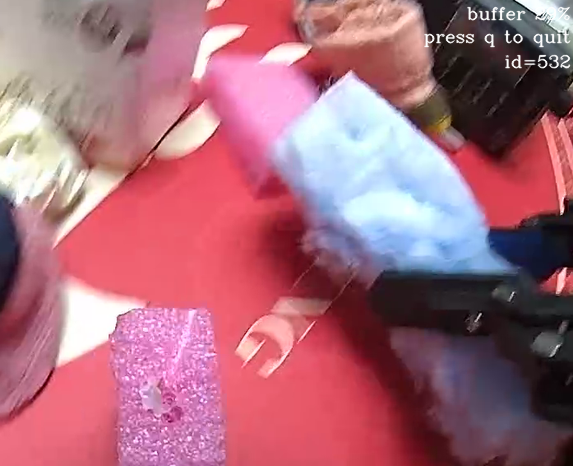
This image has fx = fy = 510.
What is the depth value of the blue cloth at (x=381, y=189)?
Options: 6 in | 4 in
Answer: 6 in
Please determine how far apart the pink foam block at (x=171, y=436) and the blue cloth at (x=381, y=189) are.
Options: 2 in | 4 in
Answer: 4 in
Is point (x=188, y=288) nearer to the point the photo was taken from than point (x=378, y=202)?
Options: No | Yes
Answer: No
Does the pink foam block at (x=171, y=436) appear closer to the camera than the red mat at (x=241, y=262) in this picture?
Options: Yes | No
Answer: Yes
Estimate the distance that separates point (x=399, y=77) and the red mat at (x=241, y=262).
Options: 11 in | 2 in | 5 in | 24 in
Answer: 5 in
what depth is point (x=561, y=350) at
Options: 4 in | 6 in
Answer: 4 in
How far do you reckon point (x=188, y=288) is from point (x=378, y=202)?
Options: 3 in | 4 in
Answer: 3 in
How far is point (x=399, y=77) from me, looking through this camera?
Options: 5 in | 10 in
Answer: 10 in
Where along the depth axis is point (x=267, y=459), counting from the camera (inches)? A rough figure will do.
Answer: 6 in
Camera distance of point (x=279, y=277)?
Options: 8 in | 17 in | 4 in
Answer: 8 in
